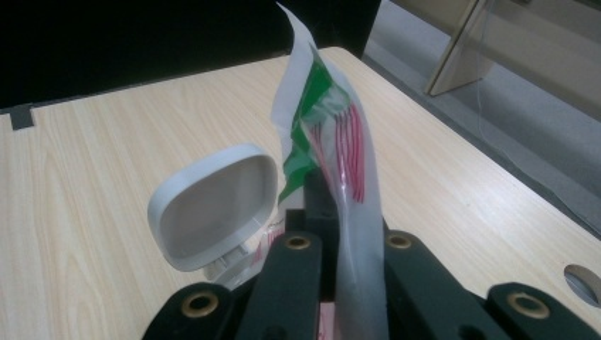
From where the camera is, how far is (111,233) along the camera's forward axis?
30.6cm

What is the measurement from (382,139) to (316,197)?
1.311ft

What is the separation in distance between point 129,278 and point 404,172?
0.348 meters

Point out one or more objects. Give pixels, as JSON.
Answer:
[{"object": "bag", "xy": [333, 142]}]

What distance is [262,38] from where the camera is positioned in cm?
79.0

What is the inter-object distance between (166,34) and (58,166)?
413 mm

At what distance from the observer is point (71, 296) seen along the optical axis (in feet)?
0.863

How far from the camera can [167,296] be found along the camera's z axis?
273 mm

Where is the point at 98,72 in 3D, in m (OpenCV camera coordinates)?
(-0.414, -0.200, 0.629)

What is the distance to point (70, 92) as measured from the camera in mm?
623

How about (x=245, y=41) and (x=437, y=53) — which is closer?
(x=245, y=41)

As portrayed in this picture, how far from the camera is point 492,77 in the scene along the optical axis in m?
2.120

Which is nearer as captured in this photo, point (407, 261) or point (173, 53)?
point (407, 261)

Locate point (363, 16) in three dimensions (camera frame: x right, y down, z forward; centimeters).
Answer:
(26.8, -64.9, 129.5)

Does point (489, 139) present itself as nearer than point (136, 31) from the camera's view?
No

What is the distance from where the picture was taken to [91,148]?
373 mm

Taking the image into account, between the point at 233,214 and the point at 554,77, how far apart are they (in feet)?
5.522

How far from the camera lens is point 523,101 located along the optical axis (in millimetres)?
1973
